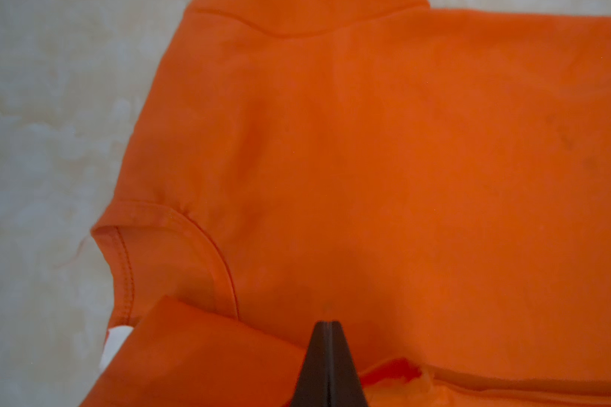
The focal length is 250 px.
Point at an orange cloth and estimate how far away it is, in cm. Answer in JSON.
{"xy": [393, 167], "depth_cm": 16.0}
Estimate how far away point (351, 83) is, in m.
0.17
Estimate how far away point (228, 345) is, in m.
0.14
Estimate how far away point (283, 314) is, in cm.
15.0
